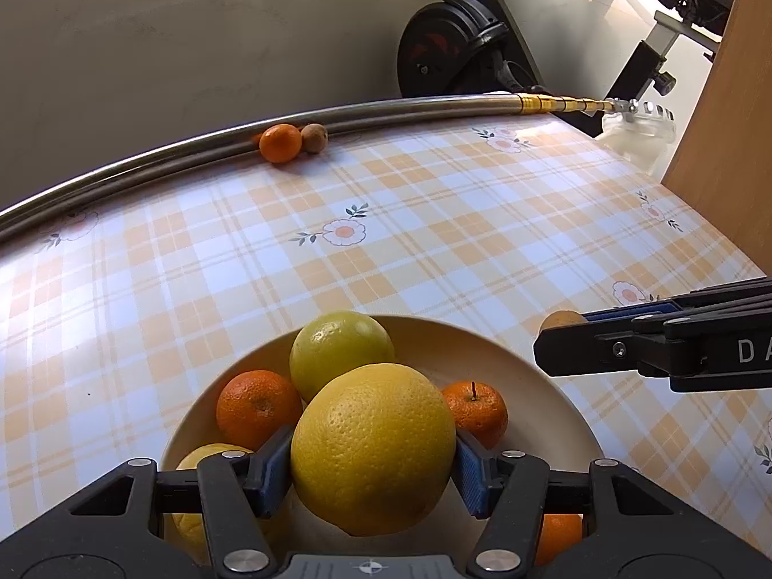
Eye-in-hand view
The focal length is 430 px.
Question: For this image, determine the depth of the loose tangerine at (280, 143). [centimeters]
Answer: About 33.9 centimeters.

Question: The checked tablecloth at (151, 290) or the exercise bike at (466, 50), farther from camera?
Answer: The more distant is the exercise bike.

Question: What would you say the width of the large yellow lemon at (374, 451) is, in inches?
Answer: I'd say 1.8 inches.

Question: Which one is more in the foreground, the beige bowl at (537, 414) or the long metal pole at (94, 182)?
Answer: Should be the beige bowl.

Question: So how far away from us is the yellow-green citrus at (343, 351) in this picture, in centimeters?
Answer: 17.5 centimeters from the camera.

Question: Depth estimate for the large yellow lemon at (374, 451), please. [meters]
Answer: The depth is 0.107 meters.

